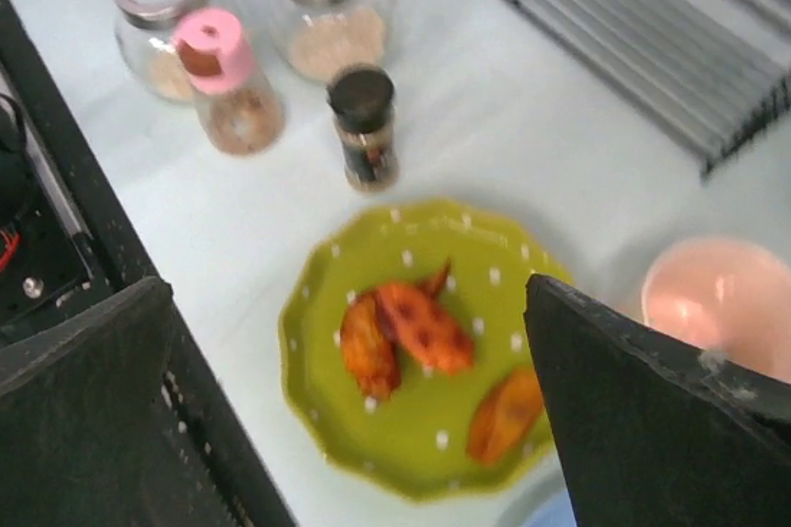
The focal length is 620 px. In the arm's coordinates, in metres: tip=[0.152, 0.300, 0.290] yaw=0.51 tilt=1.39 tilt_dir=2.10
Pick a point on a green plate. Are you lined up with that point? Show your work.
Green plate: pixel (396, 441)
Where the gripper would land, going straight down: (395, 452)
Gap right in the picture: about 0.001 m
Gap up in the picture: about 0.006 m
Picture right, in the arm's axes = (cos(yaw), sin(yaw)) = (cos(0.51), sin(0.51)) = (0.873, 0.488)
Picture up, in the arm's axes = (-sin(yaw), cos(yaw)) = (-0.488, 0.873)
Move = gap right * picture right + gap up * picture up = 0.001 * (0.873, 0.488) + 0.006 * (-0.488, 0.873) = (-0.002, 0.006) m
Target = tip + move = (0.152, 0.300) + (-0.002, 0.006) = (0.150, 0.306) m
Length of the move = sqrt((-0.002)^2 + 0.006^2) = 0.006 m
Lined up (within 0.02 m)? 0.006 < 0.02, so yes
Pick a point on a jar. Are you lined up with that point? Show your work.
Jar: pixel (239, 110)
Where the gripper would land, going straight down: (395, 452)
Gap right in the picture: about -0.102 m
Gap up in the picture: about 0.227 m
Picture right, in the arm's axes = (cos(yaw), sin(yaw)) = (cos(0.51), sin(0.51)) = (0.873, 0.488)
Picture up, in the arm's axes = (-sin(yaw), cos(yaw)) = (-0.488, 0.873)
Move = gap right * picture right + gap up * picture up = -0.102 * (0.873, 0.488) + 0.227 * (-0.488, 0.873) = (-0.200, 0.148) m
Target = tip + move = (0.152, 0.300) + (-0.200, 0.148) = (-0.048, 0.448) m
Length of the move = sqrt((-0.200)^2 + 0.148^2) = 0.249 m
Lined up (within 0.02 m)? 0.249 >= 0.02, so no
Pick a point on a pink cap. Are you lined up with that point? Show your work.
Pink cap: pixel (211, 38)
Where the gripper would land, going straight down: (395, 452)
Gap right in the picture: about -0.108 m
Gap up in the picture: about 0.241 m
Picture right, in the arm's axes = (cos(yaw), sin(yaw)) = (cos(0.51), sin(0.51)) = (0.873, 0.488)
Picture up, in the arm's axes = (-sin(yaw), cos(yaw)) = (-0.488, 0.873)
Move = gap right * picture right + gap up * picture up = -0.108 * (0.873, 0.488) + 0.241 * (-0.488, 0.873) = (-0.212, 0.158) m
Target = tip + move = (0.152, 0.300) + (-0.212, 0.158) = (-0.060, 0.458) m
Length of the move = sqrt((-0.212)^2 + 0.158^2) = 0.264 m
Lined up (within 0.02 m)? 0.264 >= 0.02, so no
